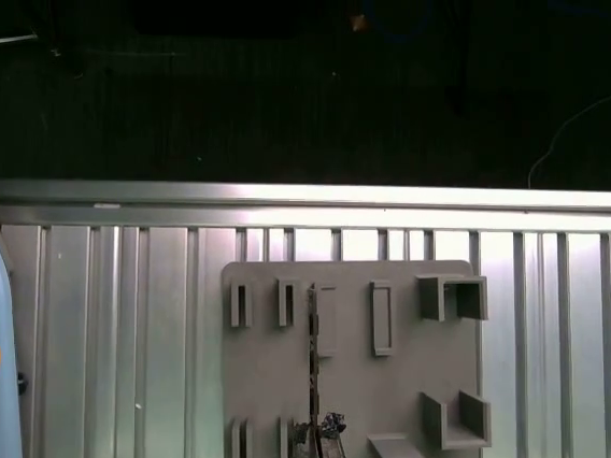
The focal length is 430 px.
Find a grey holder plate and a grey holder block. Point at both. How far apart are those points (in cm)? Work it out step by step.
Grey holder plate: pixel (398, 328), depth ≈ 34.9 cm
Grey holder block: pixel (457, 427), depth ≈ 33.8 cm
Offset in the image plane ≈ 9.0 cm
Depth offset = 34.9 − 33.8 = 1.1 cm
Total distance = √(offset in the image plane² + depth offset²) = √(9.0² + 1.1²) = 9.1 cm
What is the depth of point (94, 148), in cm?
112.1
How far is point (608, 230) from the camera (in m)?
0.370
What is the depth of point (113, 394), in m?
0.341
